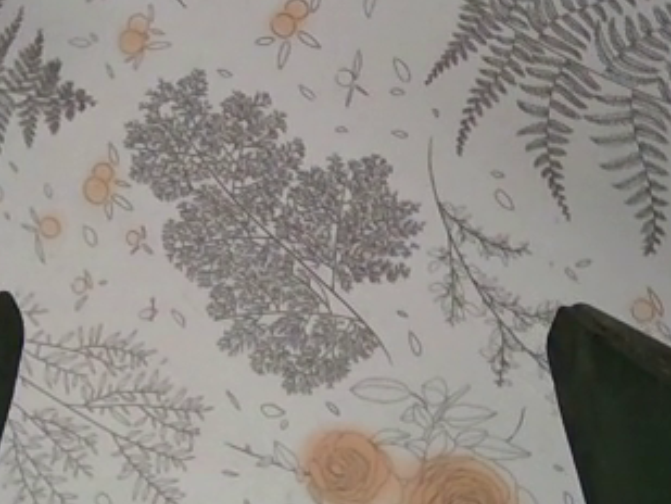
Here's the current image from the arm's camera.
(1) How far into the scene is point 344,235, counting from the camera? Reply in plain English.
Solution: The camera depth at point 344,235 is 31.1 cm.
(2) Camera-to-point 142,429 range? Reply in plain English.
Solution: The distance between the lens and point 142,429 is 32.1 cm.
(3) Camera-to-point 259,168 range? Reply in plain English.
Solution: Along the camera's viewing axis, point 259,168 is 31.7 cm out.
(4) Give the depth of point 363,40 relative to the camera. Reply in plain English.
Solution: From the look of it, point 363,40 is 31.2 cm from the camera.
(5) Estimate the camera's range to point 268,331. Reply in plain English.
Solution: Point 268,331 has a depth from the camera of 31.4 cm.
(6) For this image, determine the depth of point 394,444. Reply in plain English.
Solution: From the lens, point 394,444 is about 30.5 cm away.
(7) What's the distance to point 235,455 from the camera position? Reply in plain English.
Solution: Measured from the camera, point 235,455 is 31.4 cm away.
